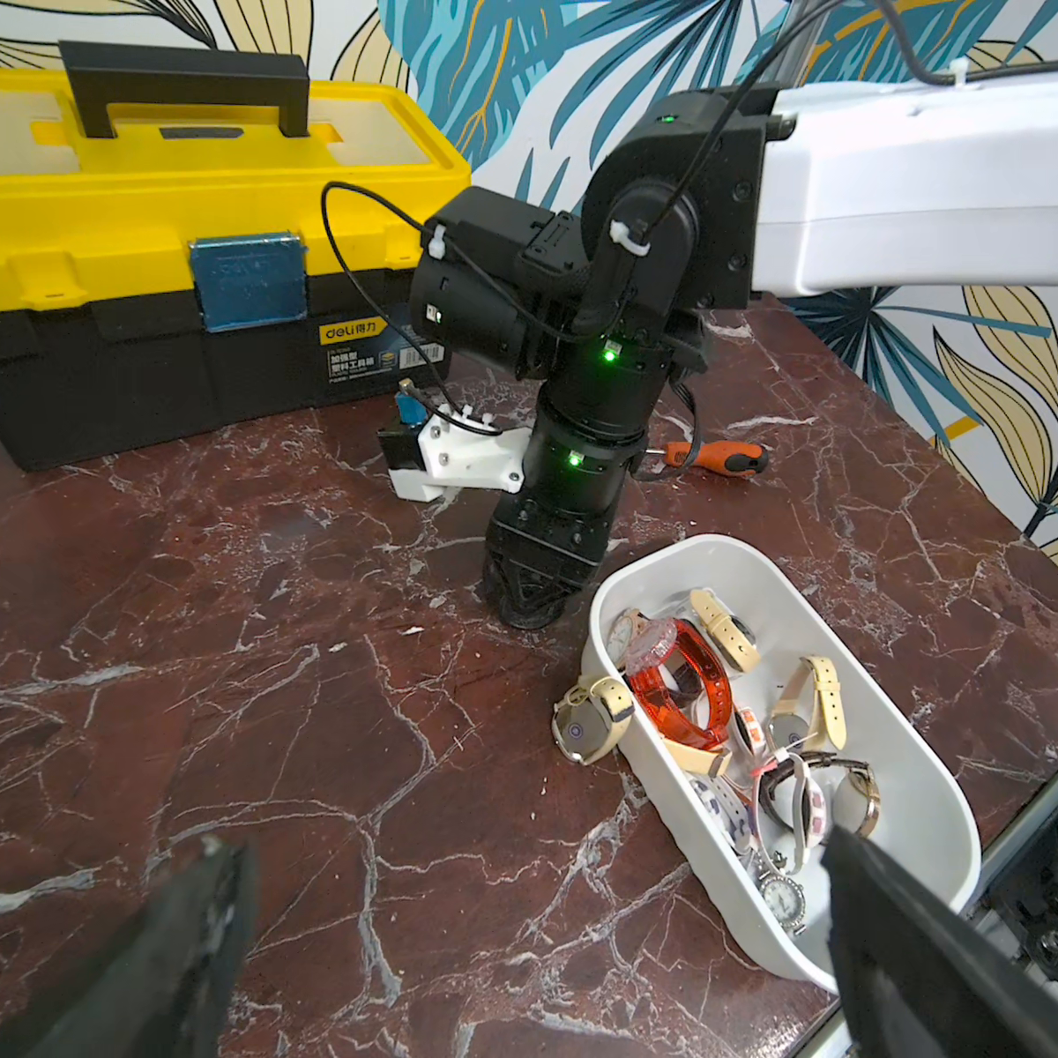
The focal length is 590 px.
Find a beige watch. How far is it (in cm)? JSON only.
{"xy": [718, 622], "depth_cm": 40.0}
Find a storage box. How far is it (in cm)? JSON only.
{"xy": [83, 236], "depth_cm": 32.1}
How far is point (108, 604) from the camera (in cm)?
37.1
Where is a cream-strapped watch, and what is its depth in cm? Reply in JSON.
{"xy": [794, 733], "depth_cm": 40.8}
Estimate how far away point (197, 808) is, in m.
0.319
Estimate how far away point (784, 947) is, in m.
0.288
